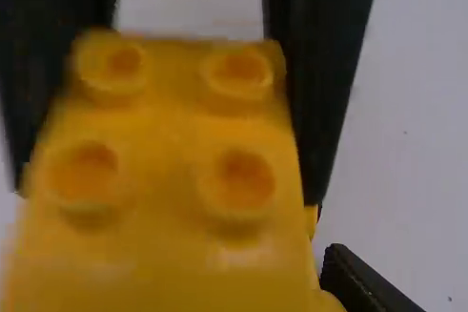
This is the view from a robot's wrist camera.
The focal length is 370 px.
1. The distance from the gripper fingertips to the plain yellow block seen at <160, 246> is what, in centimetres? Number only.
5.9
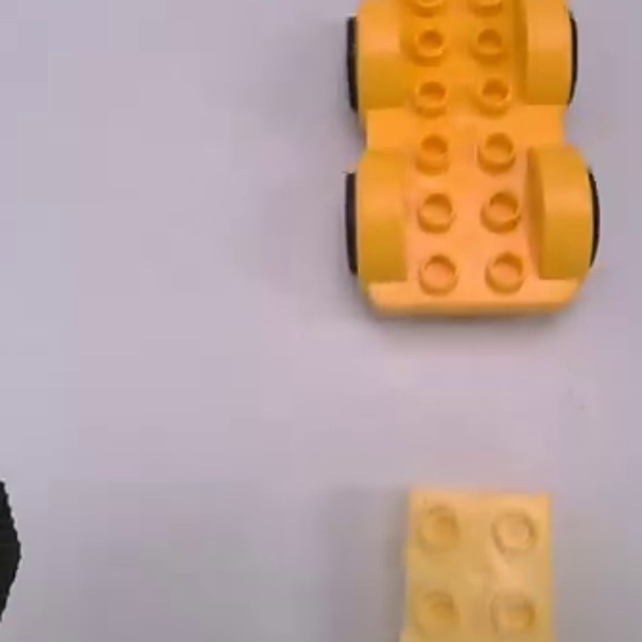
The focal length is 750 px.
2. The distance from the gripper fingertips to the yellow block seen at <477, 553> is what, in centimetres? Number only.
7.7
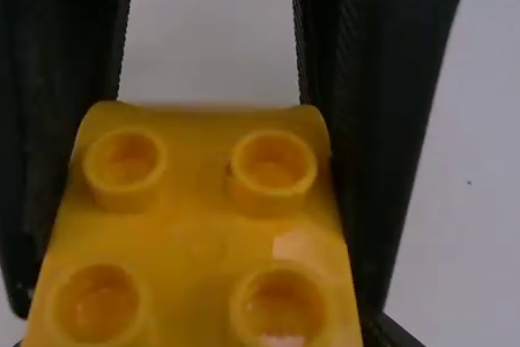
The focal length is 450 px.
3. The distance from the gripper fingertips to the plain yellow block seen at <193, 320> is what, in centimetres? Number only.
4.9
